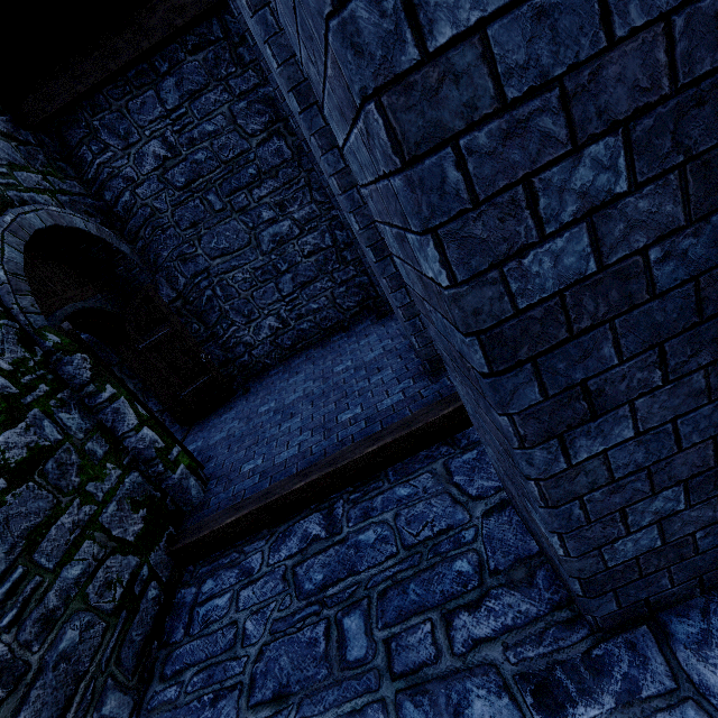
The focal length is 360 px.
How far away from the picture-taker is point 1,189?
446 centimetres

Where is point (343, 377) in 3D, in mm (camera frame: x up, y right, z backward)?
(-292, -239, -5668)

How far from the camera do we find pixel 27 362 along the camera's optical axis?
366cm

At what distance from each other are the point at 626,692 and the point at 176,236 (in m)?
7.79

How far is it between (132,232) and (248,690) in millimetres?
6909

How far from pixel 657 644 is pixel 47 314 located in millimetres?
7064

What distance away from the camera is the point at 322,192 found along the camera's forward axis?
21.6 ft

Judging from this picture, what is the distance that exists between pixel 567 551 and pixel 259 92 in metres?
7.24

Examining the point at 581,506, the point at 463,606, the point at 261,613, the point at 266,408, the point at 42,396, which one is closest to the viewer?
the point at 581,506

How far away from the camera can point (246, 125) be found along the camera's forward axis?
19.9 ft

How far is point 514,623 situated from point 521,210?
2.47m

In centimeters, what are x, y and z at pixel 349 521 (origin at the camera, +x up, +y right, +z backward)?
(-162, -10, -360)

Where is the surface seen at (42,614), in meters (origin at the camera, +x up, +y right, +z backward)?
(-1.97, -2.45, -2.78)

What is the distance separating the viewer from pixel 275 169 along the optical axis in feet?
20.9

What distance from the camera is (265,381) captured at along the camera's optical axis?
287 inches

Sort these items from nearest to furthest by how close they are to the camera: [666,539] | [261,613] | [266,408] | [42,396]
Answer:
[666,539] → [261,613] → [42,396] → [266,408]

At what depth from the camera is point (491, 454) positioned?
7.76 feet

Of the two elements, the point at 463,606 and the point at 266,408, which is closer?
the point at 463,606

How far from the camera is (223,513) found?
13.5ft

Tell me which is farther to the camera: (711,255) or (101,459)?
(101,459)

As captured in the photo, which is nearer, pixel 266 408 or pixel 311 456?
pixel 311 456

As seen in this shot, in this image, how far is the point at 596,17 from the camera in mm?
891

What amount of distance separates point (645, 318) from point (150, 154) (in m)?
7.40
